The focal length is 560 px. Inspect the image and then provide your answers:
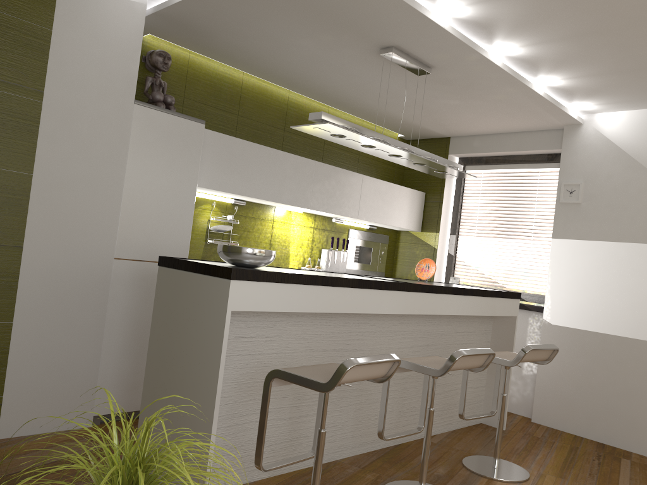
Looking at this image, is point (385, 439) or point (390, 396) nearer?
point (385, 439)

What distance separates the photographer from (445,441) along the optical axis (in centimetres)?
409

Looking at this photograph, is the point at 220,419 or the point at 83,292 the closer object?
the point at 220,419

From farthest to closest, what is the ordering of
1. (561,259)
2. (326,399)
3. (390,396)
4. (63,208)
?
(561,259) → (390,396) → (63,208) → (326,399)

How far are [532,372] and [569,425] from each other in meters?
0.55

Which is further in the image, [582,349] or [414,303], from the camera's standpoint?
[582,349]

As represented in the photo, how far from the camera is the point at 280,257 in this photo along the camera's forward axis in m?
5.14

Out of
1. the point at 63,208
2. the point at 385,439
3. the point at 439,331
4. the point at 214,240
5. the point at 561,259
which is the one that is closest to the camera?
the point at 385,439

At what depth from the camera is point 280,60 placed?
13.9 feet

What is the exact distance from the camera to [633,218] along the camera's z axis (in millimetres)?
4571

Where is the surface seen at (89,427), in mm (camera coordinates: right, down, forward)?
(-1459, 1156, 3492)

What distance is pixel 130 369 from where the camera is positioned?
3673 millimetres

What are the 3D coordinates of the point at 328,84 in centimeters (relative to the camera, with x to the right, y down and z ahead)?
(4, -132, 467)

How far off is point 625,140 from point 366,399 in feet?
10.2

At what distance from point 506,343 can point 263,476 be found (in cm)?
248

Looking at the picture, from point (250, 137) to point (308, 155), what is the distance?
697mm

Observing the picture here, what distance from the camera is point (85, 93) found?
3346 mm

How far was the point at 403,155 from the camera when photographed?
151 inches

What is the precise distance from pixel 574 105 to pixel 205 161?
10.1 feet

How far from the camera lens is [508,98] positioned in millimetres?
4478

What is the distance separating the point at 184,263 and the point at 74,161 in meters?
1.10

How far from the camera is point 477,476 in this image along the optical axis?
136 inches

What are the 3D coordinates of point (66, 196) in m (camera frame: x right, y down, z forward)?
(-1.52, -0.27, 3.31)
